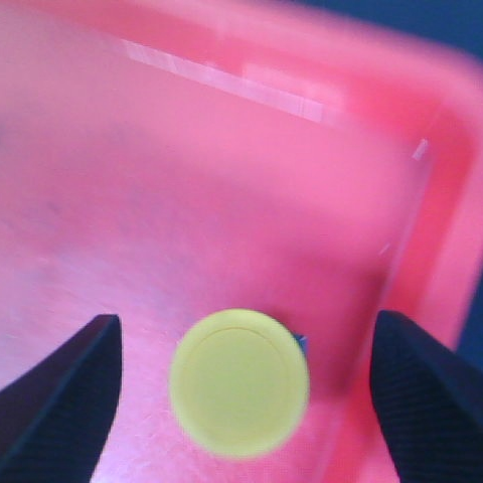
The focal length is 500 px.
Euclidean distance to the round yellow-capped push-button switch at (x=239, y=384) from fingertips: 2.5cm
fingertips → the shallow red plastic tray at (x=161, y=165): 14.2cm
